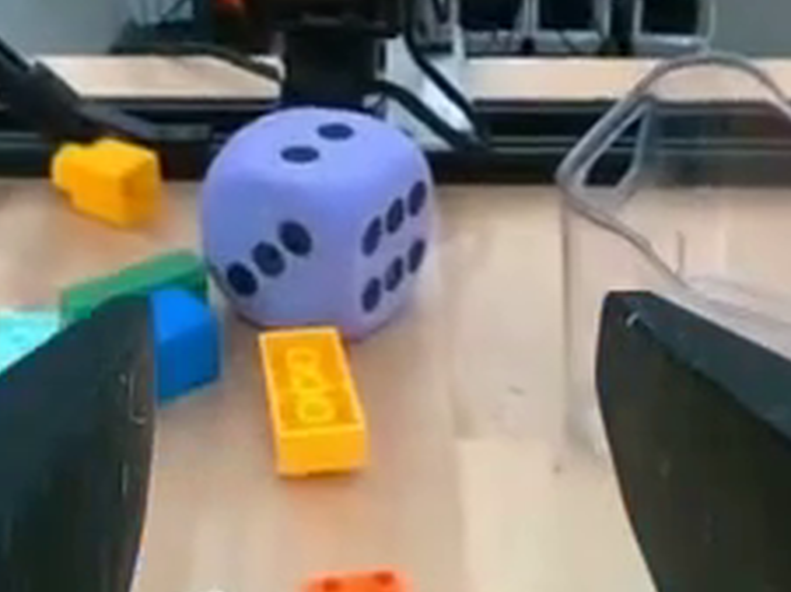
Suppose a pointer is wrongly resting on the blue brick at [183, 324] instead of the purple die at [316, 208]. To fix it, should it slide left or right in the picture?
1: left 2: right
2: right
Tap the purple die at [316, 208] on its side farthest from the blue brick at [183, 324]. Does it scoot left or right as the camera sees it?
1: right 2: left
2: left
